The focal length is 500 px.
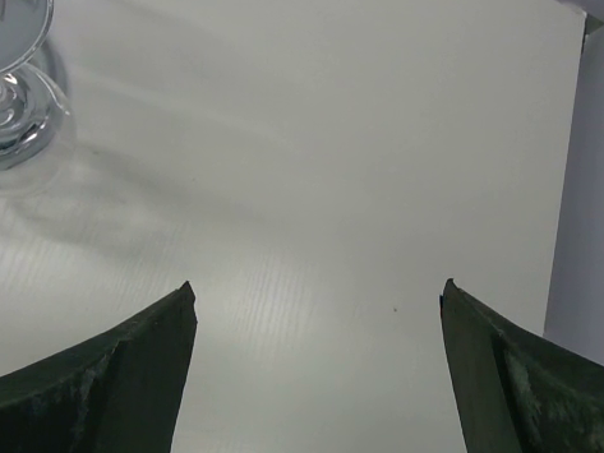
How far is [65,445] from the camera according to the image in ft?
0.265

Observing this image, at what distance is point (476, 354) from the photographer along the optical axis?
108 millimetres

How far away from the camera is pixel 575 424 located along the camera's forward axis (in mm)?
62

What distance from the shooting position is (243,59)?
44.8 cm

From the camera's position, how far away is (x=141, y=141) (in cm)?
41.1

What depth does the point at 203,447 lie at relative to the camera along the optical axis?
1.244ft

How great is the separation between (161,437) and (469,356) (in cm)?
7.6

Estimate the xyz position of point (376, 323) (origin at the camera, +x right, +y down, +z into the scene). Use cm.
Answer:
(6.5, 8.5, 43.3)

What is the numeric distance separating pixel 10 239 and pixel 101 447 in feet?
1.087

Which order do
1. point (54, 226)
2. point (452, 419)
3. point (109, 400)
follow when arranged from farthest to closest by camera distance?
point (452, 419), point (54, 226), point (109, 400)

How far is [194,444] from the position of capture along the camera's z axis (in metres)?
0.378

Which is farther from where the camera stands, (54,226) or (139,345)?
(54,226)

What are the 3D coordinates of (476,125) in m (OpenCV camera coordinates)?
(0.179, -0.103, 0.501)

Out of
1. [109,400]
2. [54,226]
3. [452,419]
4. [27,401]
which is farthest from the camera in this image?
[452,419]

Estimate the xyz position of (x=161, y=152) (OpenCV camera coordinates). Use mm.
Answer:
(-113, -60, 413)

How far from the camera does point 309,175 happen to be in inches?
17.44

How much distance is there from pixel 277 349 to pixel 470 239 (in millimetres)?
212

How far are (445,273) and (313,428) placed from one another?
18.1 cm

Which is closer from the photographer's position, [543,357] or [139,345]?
[543,357]

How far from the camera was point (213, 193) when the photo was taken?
0.418m

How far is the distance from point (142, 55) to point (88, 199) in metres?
0.129

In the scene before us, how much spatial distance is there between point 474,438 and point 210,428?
0.311 m

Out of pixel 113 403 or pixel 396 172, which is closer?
pixel 113 403
